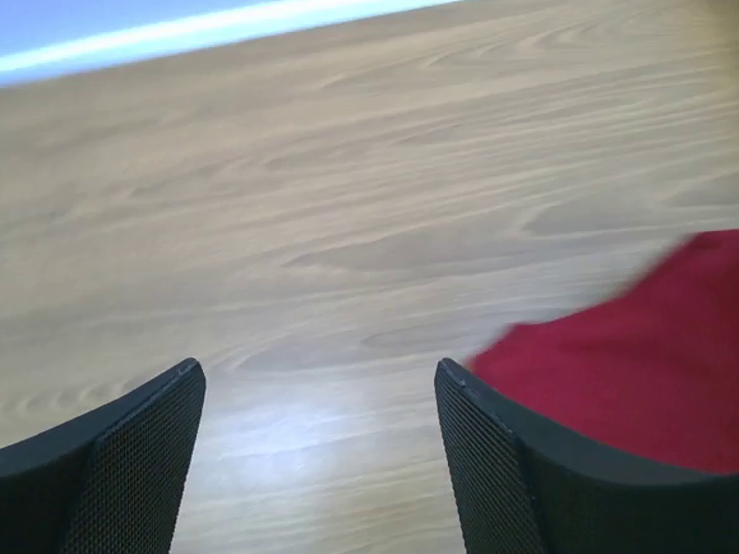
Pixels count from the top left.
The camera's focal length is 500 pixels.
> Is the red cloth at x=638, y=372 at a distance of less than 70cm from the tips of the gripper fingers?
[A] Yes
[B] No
A
